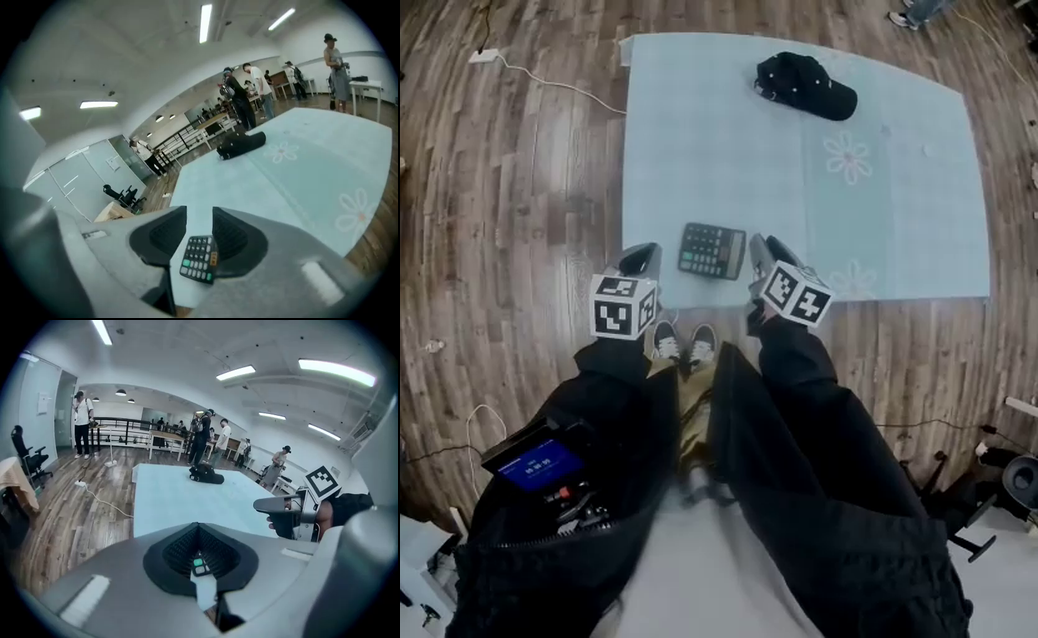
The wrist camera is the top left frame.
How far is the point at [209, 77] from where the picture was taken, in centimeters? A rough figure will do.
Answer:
280 centimeters.
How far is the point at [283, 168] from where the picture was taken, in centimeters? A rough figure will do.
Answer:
27 centimeters.
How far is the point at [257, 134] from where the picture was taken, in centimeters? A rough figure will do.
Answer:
46 centimeters.
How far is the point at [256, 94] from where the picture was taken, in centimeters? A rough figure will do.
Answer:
300 centimeters.
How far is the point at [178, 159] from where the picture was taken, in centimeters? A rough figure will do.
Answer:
389 centimeters.
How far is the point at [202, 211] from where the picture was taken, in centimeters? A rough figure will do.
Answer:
32 centimeters.
